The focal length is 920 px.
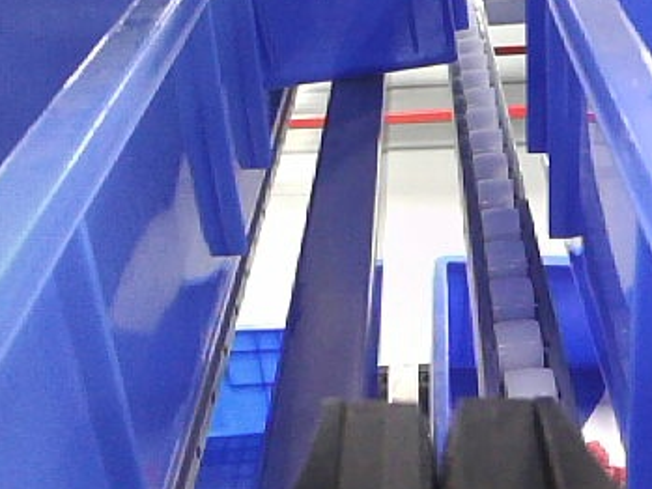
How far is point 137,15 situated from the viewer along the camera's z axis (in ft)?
1.133

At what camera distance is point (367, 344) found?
414 mm

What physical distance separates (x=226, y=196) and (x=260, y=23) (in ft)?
0.764

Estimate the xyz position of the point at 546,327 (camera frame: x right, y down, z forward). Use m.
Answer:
(0.102, 0.039, 0.423)

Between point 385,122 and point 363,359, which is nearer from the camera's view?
point 363,359

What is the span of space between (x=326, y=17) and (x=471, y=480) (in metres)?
0.560

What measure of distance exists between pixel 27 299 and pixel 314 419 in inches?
7.34

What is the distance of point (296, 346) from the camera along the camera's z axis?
0.421 m

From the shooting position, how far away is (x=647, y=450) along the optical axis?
0.818 ft

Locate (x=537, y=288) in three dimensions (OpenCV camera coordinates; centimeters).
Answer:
(10.4, 2.2, 45.0)

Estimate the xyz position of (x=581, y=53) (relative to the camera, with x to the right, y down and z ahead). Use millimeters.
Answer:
(79, -60, 280)

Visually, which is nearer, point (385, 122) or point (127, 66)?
point (127, 66)

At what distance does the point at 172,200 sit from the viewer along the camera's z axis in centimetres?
36.8

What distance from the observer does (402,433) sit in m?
0.102

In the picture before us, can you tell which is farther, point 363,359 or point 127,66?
point 363,359

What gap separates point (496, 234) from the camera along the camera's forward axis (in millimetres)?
499

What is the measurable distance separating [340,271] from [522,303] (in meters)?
0.092

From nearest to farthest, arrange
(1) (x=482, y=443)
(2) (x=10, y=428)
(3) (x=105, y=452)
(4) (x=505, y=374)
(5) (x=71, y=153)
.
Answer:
(1) (x=482, y=443) → (2) (x=10, y=428) → (5) (x=71, y=153) → (3) (x=105, y=452) → (4) (x=505, y=374)

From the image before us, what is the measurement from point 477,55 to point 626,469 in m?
0.446

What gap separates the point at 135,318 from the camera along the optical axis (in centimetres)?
31.4

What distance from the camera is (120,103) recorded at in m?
0.283

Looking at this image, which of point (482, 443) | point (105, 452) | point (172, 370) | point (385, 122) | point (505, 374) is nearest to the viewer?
point (482, 443)
